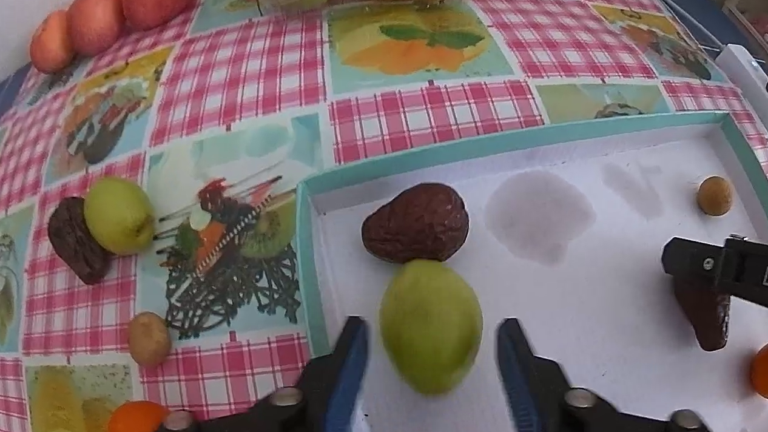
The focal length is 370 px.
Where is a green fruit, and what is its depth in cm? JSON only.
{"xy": [430, 317], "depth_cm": 12.3}
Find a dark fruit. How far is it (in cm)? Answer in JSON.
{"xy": [427, 221], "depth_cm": 14.6}
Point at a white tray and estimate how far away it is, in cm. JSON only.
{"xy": [602, 311], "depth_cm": 16.2}
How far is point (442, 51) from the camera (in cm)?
22.1
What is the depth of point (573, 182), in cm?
19.0
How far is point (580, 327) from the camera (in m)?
0.16
